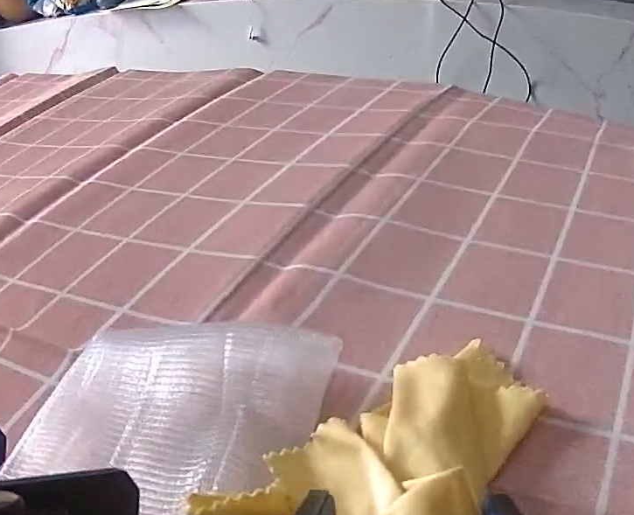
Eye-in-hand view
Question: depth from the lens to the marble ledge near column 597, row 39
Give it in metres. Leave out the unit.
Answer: 1.213

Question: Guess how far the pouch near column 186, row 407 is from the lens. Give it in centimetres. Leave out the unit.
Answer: 20.1

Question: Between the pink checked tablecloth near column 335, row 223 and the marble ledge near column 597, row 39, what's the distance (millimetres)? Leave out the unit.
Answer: 1152

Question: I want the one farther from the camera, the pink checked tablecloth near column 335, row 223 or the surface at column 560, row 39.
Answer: surface at column 560, row 39

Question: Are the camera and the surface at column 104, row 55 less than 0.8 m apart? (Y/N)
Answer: N

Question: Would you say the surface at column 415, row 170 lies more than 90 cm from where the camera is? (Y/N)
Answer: N

